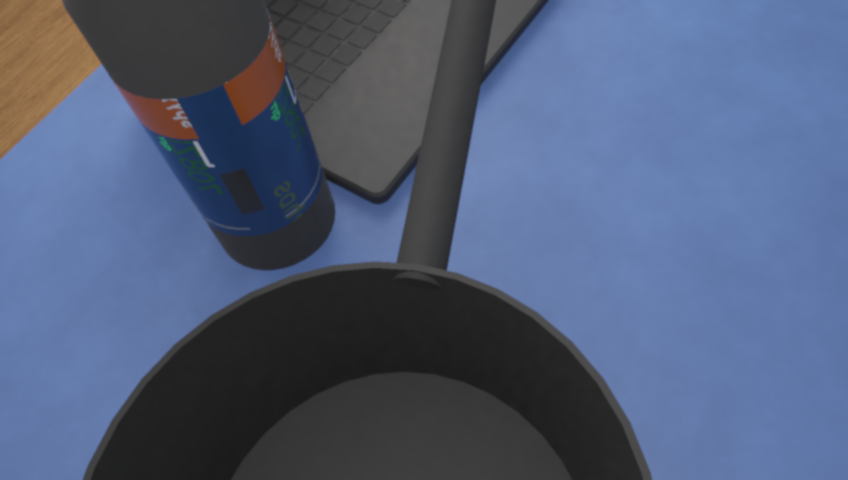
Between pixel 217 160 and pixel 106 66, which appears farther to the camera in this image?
pixel 217 160

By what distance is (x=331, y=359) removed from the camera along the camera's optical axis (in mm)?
342

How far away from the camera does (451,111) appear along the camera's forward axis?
0.981 ft

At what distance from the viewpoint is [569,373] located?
0.263m

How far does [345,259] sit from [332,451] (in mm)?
116

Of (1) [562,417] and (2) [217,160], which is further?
(2) [217,160]

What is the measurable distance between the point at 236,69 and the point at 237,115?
2.4 cm

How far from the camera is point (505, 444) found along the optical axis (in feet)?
1.128

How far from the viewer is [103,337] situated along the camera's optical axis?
1.312 feet

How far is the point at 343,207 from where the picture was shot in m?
0.434

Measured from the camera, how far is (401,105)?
460mm

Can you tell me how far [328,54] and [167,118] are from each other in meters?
0.213

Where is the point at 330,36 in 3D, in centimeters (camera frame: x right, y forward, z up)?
(-6.9, 50.1, 15.0)

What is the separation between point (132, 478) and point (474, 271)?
212 mm

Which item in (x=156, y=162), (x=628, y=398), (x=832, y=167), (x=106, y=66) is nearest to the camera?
(x=106, y=66)

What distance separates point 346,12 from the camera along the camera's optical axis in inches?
20.22

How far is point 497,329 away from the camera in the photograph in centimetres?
28.8

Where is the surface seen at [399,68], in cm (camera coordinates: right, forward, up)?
(-1.7, 47.8, 12.1)

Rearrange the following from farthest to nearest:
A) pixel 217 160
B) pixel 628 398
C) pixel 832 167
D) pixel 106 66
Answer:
pixel 832 167 → pixel 628 398 → pixel 217 160 → pixel 106 66

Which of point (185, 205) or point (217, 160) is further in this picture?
point (185, 205)

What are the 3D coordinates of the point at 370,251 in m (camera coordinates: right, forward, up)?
(-0.033, 0.415, -0.007)

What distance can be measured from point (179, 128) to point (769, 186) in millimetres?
340

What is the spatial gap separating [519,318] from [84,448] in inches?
10.05
